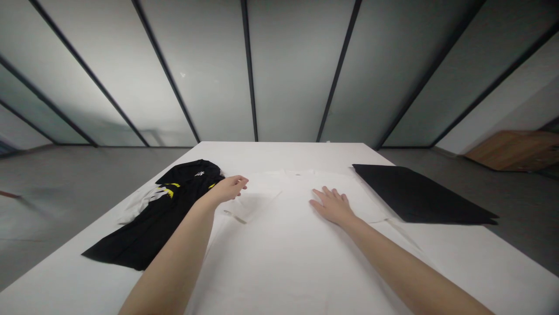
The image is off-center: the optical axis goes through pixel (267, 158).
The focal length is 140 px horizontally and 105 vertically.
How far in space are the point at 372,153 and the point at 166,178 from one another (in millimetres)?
1141

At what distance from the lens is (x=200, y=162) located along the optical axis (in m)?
0.760

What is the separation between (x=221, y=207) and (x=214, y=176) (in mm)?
183

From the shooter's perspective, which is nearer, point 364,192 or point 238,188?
point 238,188

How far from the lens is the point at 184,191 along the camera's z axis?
1.802 ft

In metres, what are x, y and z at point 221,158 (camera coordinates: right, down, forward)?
(-0.273, -0.001, 0.802)

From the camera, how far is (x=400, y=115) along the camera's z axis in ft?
6.618

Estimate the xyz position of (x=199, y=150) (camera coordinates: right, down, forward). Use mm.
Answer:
(-455, -72, 905)

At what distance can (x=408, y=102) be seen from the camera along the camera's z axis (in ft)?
6.078

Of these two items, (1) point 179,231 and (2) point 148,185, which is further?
(2) point 148,185

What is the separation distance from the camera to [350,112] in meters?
1.935

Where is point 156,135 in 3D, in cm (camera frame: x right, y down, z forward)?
(-208.5, -55.8, 255.1)

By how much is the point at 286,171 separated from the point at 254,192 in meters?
0.211

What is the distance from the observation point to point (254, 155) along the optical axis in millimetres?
806

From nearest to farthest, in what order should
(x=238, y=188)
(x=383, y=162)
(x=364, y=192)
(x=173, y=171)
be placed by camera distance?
(x=238, y=188)
(x=364, y=192)
(x=173, y=171)
(x=383, y=162)

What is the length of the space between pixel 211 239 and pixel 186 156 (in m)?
0.654

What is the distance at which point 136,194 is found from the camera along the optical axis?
1.747 feet

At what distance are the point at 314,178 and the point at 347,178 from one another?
150 millimetres

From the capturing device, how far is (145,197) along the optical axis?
20.36 inches

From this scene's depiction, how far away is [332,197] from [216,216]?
1.345 ft

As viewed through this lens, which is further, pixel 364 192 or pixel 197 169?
pixel 197 169

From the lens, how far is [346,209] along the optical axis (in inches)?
16.71

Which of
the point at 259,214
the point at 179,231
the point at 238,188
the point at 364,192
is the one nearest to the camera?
the point at 179,231
